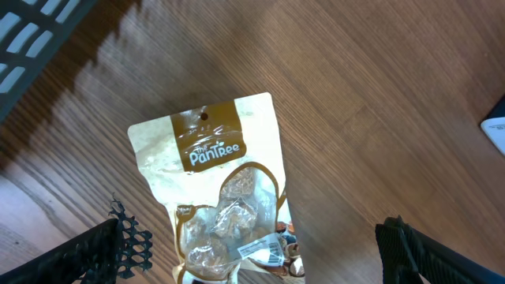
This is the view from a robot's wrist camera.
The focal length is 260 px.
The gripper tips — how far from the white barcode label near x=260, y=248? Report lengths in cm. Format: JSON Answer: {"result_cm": 19.4}
